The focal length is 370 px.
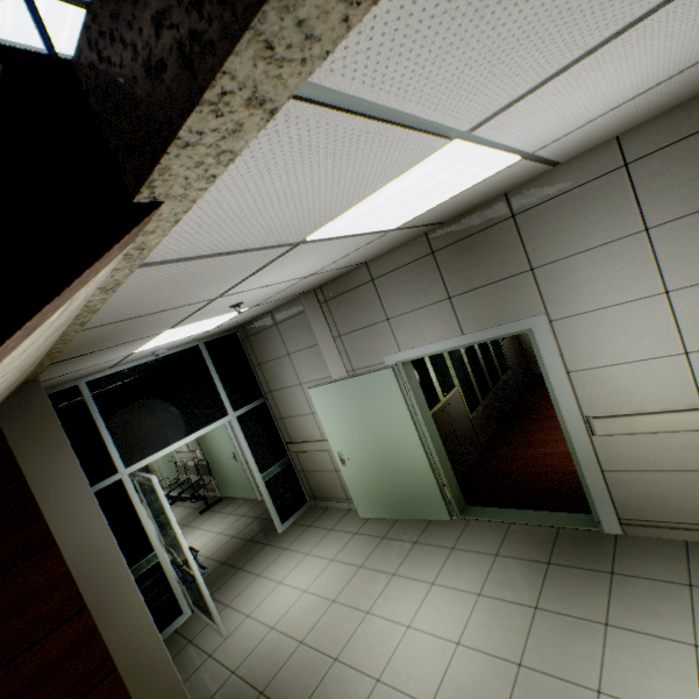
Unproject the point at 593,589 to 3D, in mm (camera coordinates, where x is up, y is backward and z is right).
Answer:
(-1954, -3060, 1999)

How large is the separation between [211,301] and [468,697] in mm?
3414

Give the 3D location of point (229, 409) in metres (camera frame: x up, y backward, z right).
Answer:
(-0.92, -5.80, -1.85)

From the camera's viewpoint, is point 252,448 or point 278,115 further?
point 252,448

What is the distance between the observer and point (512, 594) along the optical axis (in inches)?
130

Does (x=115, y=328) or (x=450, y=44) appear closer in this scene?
(x=450, y=44)

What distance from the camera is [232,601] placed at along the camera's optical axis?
15.7ft

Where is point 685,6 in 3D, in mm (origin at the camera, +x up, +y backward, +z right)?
(998, -1051, 977)

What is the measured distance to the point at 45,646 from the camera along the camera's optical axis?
8.13 feet

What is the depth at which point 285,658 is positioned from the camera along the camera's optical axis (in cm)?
361

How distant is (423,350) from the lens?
163 inches

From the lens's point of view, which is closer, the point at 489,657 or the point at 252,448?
the point at 489,657

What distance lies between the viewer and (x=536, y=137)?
5.97 ft

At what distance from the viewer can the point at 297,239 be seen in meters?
1.96

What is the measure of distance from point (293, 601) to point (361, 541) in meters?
1.06

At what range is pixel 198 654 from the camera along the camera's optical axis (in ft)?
13.5

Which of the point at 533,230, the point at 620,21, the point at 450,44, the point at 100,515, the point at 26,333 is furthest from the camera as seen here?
the point at 533,230

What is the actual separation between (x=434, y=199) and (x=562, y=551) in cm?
343

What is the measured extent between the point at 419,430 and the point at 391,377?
0.74 metres

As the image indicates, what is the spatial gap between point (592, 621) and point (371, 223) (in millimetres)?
3339

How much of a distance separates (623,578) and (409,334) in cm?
281

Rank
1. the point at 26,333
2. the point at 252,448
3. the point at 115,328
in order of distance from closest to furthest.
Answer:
the point at 26,333
the point at 115,328
the point at 252,448

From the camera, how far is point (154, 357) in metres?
5.18
